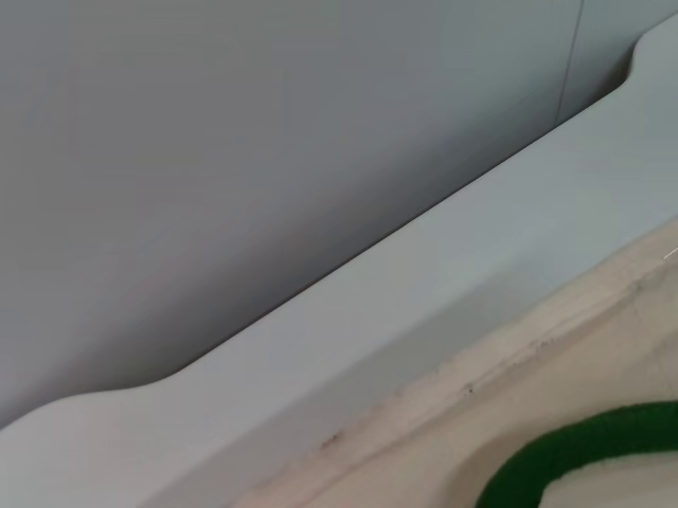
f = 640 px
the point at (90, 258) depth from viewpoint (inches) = 9.8
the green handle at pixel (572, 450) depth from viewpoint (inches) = 8.2
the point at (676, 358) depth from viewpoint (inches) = 8.6
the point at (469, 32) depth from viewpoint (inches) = 11.9
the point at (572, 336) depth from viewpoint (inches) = 7.9
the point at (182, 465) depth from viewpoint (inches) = 10.1
